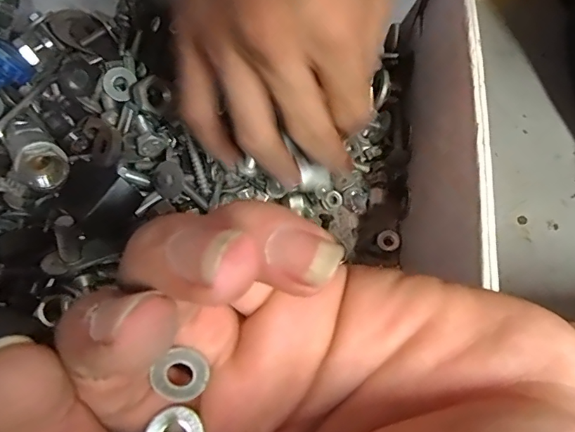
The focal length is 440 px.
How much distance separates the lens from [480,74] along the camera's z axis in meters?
0.180

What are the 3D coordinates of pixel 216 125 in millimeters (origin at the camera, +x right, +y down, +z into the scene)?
(-33, -42, 208)

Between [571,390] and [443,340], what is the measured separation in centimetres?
2.7

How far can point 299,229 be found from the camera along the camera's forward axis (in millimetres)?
81

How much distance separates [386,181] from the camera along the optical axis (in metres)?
0.254

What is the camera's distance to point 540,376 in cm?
9.8

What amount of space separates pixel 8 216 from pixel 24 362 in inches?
7.49

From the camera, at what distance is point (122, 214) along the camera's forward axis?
23.0 centimetres

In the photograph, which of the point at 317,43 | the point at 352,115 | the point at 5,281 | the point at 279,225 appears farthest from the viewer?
the point at 5,281

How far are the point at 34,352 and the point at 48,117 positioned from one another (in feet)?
0.696

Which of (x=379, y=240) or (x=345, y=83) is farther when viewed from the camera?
(x=379, y=240)

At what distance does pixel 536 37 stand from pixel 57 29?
12.21 inches

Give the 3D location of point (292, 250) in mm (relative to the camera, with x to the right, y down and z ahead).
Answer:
(1, 6, 78)

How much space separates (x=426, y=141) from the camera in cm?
24.7

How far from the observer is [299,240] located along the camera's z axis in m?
0.079

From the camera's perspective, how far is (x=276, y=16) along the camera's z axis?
157 mm

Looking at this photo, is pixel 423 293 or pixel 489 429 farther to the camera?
pixel 423 293

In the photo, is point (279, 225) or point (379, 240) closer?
point (279, 225)

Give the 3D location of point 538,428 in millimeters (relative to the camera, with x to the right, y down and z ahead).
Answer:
(48, 40, 85)

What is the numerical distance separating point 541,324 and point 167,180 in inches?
7.10

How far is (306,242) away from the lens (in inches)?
3.09

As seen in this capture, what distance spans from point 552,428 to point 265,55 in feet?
0.464

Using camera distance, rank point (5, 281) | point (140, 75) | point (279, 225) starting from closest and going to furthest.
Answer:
point (279, 225)
point (5, 281)
point (140, 75)
